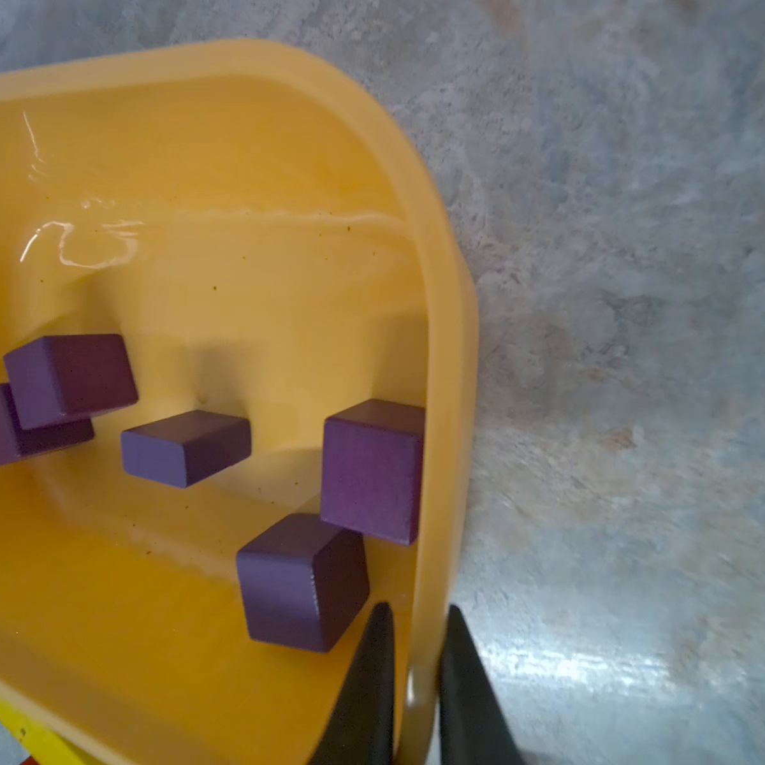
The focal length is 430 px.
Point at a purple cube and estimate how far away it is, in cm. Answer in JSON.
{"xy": [303, 575], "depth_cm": 12.5}
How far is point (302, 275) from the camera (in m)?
0.138
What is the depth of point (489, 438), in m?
0.122
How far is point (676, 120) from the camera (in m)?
0.099
